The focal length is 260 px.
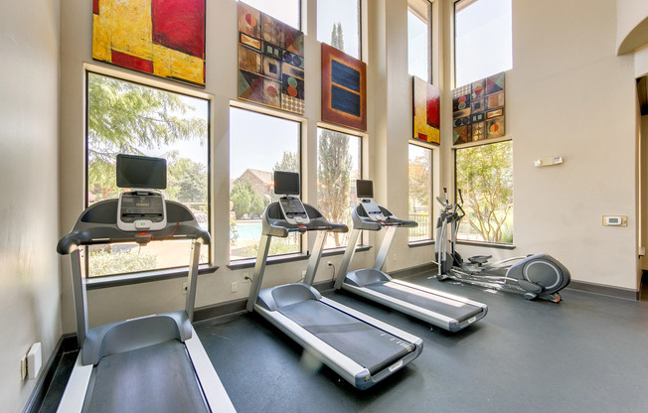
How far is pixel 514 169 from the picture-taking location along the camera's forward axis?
5.08 m

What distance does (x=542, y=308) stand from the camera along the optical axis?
3.62m

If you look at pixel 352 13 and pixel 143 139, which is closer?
pixel 143 139

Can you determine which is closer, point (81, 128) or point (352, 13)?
point (81, 128)

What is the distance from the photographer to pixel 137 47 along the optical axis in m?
2.79

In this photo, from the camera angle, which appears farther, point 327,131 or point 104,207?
point 327,131

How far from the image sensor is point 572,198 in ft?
14.4

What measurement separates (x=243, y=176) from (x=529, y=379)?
370 centimetres

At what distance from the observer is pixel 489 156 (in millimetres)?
5621

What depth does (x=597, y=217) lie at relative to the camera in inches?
163

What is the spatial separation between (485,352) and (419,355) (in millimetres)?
648

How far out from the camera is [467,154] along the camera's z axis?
598 cm

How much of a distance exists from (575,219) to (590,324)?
2016 millimetres

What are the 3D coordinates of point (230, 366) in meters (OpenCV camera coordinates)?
(-0.83, 1.42, 2.27)

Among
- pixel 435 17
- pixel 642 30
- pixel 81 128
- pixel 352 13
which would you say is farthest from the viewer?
pixel 435 17

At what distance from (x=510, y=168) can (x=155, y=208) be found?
20.2ft

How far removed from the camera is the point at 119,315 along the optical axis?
267 cm

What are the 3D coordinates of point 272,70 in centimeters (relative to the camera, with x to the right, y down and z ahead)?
(-74, -197, 374)

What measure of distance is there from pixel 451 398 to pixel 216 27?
4.59m

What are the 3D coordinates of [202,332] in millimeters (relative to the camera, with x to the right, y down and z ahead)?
(-1366, 1410, 2891)

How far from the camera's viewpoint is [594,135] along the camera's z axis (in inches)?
164

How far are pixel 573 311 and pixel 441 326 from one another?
2190mm

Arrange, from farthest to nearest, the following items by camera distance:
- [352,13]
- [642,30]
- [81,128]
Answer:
1. [352,13]
2. [642,30]
3. [81,128]
